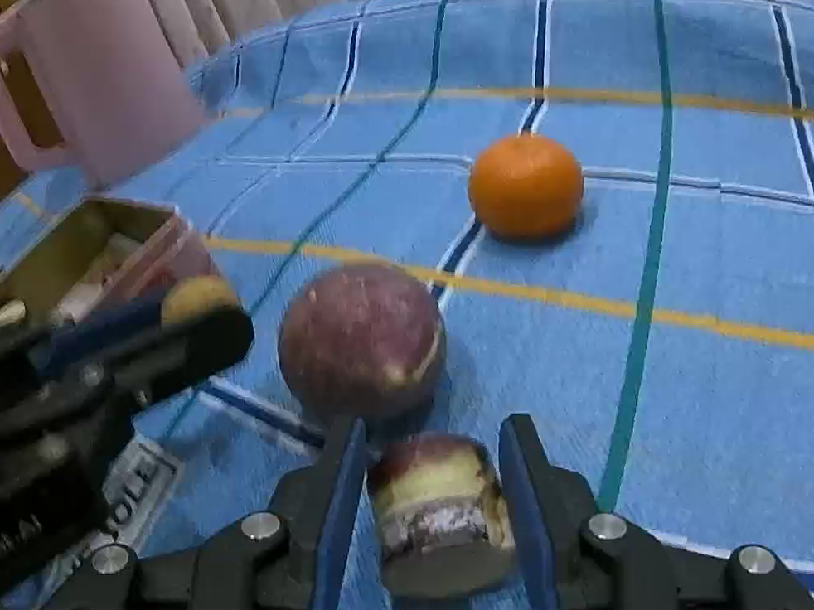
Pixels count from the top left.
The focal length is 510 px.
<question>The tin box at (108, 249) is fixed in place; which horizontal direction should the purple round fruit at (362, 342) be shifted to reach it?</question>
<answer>left</answer>
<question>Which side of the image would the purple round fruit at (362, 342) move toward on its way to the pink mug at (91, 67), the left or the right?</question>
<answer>left</answer>
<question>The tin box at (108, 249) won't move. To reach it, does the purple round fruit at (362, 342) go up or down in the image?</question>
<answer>up</answer>
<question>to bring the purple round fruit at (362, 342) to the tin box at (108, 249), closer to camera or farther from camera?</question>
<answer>farther</answer>
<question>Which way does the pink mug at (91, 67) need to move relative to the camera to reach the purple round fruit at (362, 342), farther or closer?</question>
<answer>closer</answer>
